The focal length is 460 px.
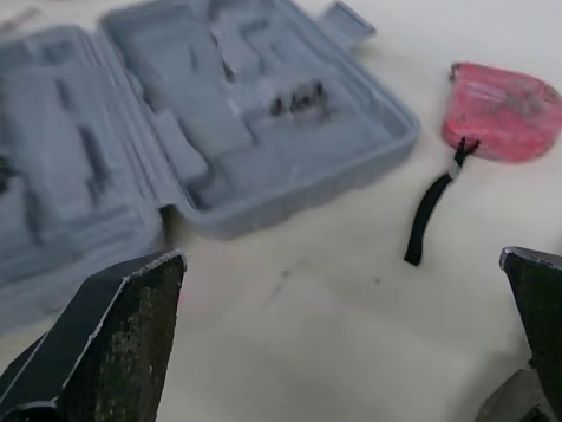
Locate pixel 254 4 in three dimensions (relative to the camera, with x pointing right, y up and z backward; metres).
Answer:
(-0.018, 0.137, -0.315)

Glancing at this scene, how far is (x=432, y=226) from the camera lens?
200 mm

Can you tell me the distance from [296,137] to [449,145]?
0.077 m

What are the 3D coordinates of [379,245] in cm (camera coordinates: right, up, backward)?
(4.2, -1.5, -19.5)

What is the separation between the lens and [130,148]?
0.220m

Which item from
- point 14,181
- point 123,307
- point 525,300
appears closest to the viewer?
point 123,307

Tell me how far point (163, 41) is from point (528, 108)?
0.215m

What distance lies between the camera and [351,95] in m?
0.254

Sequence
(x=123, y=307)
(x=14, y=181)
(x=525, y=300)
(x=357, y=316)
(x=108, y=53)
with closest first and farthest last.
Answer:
(x=123, y=307) → (x=525, y=300) → (x=357, y=316) → (x=14, y=181) → (x=108, y=53)

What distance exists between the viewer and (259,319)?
0.175 metres

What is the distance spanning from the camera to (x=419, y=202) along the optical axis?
0.208 meters

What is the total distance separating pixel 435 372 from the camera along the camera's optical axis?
15.8cm

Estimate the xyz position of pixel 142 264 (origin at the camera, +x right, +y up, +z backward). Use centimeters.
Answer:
(-2.5, -1.0, -8.3)

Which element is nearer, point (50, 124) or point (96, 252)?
point (96, 252)

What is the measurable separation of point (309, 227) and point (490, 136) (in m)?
0.102

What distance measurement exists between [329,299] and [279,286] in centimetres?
2.1

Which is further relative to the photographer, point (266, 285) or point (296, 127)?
point (296, 127)

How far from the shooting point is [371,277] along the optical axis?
0.607 feet

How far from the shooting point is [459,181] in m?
0.215

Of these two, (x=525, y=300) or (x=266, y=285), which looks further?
(x=266, y=285)

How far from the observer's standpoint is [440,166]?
8.76 inches

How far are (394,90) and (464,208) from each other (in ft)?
0.287

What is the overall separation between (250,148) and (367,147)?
0.057 metres
